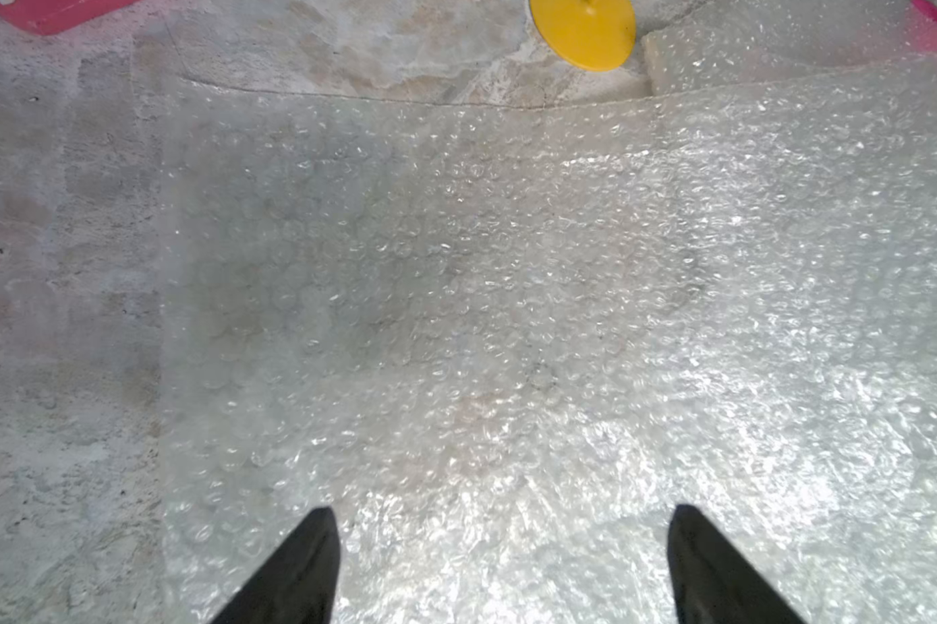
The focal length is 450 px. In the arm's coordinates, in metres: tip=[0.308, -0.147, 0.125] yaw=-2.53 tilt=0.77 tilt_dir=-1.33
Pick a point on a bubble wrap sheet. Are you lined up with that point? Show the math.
Bubble wrap sheet: pixel (517, 327)
Going straight down, the gripper lands at: (416, 447)
Gap right in the image: about 0.048 m
Gap up in the image: about 0.051 m
Image right, in the arm's axes = (cos(yaw), sin(yaw)) = (cos(-2.53), sin(-2.53)) = (-0.819, -0.574)
Image up, in the arm's axes = (-sin(yaw), cos(yaw)) = (0.574, -0.819)
Move = gap right * image right + gap up * image up = 0.048 * (-0.819, -0.574) + 0.051 * (0.574, -0.819) = (-0.010, -0.069) m
Target = tip + move = (0.308, -0.147) + (-0.010, -0.069) = (0.298, -0.216) m
Length of the move = sqrt((-0.010)^2 + (-0.069)^2) = 0.070 m
Lined up (within 0.02 m)? 0.070 >= 0.02, so no
